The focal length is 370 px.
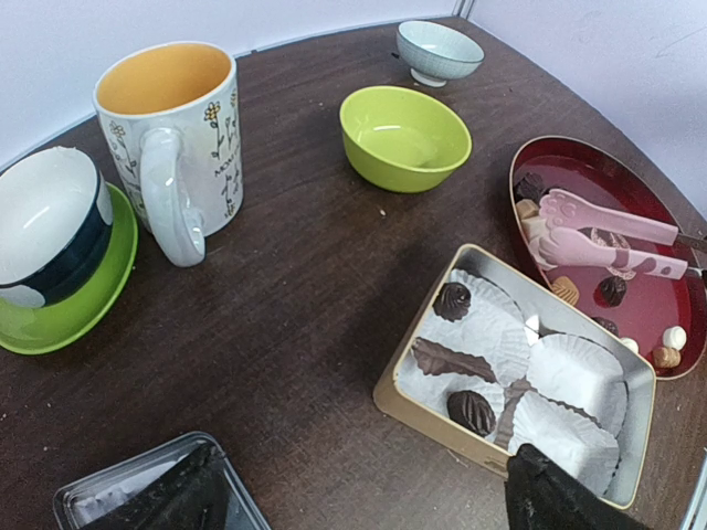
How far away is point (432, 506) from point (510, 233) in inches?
9.10

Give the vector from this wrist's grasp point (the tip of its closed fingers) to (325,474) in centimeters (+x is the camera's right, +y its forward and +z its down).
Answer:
(-2.3, 10.5, 6.4)

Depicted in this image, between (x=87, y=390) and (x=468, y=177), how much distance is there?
14.45 inches

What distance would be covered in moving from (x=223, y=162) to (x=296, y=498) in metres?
0.20

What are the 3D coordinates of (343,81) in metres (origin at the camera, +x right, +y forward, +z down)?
(-0.023, 0.393, -0.227)

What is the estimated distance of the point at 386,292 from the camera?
0.875 feet

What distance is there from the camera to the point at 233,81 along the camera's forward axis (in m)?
0.18

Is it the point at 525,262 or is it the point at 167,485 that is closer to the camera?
the point at 167,485

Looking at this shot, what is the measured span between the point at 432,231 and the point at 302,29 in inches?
14.98

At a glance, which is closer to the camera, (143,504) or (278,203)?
(143,504)

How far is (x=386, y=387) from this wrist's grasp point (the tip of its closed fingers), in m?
0.10

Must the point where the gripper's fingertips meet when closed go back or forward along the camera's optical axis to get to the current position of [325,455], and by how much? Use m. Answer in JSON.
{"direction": "forward", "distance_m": 0.111}

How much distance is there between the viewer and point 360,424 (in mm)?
218

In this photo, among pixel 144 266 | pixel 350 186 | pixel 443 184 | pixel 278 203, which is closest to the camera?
pixel 144 266

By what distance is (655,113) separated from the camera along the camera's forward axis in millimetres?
472

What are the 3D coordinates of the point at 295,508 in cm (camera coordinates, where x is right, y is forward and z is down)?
(-3.9, 18.5, 13.5)

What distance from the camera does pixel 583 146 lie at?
15.56 inches

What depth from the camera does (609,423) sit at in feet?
0.77

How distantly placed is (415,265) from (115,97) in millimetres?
242

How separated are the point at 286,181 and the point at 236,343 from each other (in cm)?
14.3

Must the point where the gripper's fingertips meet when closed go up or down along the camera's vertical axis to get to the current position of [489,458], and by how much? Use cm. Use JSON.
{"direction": "down", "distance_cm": 5.5}

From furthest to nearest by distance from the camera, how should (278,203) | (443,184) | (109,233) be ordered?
(443,184)
(278,203)
(109,233)

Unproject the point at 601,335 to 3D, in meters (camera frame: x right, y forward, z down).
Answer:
(0.176, 0.234, 0.043)

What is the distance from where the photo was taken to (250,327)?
23.5 cm

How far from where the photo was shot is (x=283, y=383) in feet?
0.73

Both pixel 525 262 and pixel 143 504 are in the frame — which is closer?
pixel 143 504

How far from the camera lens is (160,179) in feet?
0.49
